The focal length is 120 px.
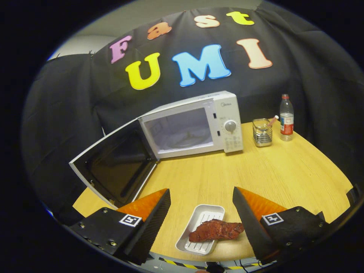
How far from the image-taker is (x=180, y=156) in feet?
1.722

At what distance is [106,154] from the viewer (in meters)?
0.305

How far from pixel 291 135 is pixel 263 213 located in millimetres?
479

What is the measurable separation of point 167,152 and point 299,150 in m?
0.519

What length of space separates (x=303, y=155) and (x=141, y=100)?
1.000 m

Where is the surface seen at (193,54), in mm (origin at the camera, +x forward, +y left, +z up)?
(647, -46, 624)

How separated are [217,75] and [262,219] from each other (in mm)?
807

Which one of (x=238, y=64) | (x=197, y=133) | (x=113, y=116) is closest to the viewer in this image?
(x=197, y=133)

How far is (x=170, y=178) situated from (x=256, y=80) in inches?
29.24

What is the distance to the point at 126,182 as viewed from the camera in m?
0.341

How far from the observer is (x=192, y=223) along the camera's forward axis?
199 mm

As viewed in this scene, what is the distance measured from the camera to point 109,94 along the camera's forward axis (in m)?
0.883

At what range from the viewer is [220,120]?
386 millimetres

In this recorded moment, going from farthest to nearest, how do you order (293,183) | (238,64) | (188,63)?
(188,63), (238,64), (293,183)

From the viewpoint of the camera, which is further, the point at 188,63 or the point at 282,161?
the point at 188,63

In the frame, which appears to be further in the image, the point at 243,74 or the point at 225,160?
the point at 243,74

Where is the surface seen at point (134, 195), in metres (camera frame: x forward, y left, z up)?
(0.336, 0.161, -0.210)

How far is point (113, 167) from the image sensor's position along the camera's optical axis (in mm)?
318

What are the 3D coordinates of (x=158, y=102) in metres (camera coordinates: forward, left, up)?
(0.847, 0.177, 0.275)

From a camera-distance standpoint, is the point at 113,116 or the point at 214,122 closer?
the point at 214,122

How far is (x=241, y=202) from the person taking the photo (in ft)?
0.306

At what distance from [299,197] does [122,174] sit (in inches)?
19.09

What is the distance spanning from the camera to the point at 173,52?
678 millimetres
